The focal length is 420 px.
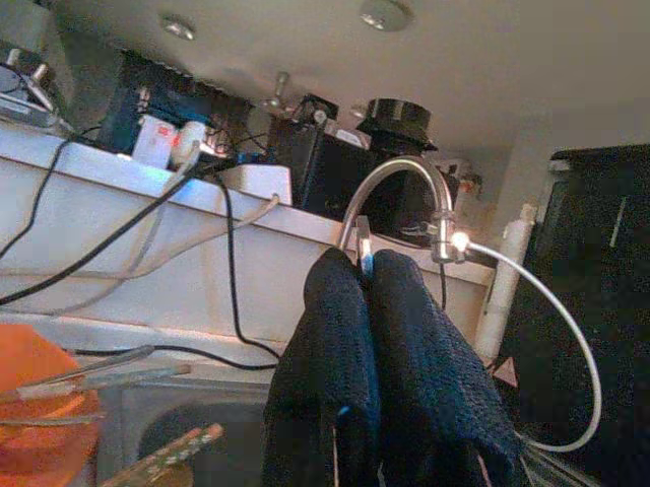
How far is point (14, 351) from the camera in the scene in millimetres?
339

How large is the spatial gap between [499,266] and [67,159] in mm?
647

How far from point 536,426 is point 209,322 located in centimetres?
48.1

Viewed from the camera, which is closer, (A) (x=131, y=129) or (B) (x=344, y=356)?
(B) (x=344, y=356)

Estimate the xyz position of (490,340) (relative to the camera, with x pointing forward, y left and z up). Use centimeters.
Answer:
(68.1, -26.9, -15.9)

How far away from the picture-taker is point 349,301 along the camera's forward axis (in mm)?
75

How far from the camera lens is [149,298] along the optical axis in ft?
1.65

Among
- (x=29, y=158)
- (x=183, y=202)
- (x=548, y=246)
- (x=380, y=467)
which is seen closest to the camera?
(x=380, y=467)

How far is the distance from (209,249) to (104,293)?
130mm

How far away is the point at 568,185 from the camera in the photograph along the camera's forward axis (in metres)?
0.61

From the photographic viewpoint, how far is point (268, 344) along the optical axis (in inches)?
22.91

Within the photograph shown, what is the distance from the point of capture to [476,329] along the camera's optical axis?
787mm

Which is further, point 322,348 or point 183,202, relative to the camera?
point 183,202

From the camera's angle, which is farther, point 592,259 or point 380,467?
point 592,259

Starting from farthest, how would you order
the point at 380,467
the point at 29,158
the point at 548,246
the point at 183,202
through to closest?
the point at 548,246, the point at 183,202, the point at 29,158, the point at 380,467

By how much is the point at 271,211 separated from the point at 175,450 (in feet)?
1.28

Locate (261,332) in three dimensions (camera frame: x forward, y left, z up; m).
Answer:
(0.583, 0.094, -0.124)

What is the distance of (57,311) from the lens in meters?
0.45

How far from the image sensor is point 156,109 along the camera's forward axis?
0.54 metres

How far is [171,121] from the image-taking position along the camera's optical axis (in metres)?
0.54

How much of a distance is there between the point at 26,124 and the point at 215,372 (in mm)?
346

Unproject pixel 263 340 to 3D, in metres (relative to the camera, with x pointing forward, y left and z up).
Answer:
(0.584, 0.092, -0.136)

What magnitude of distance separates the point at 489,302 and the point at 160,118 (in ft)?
1.92
